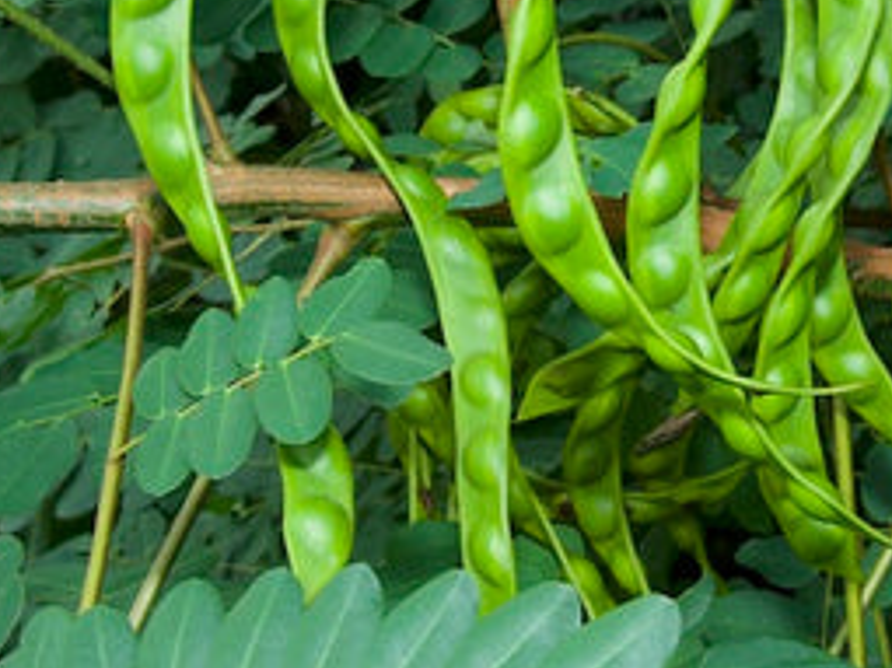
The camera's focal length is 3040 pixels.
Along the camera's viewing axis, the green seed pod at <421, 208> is 71.9 centimeters out.
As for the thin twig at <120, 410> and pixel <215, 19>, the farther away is pixel <215, 19>.
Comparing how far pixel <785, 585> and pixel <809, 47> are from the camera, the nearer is pixel <809, 47>.
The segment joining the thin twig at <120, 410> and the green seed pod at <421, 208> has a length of 8.5 centimeters.
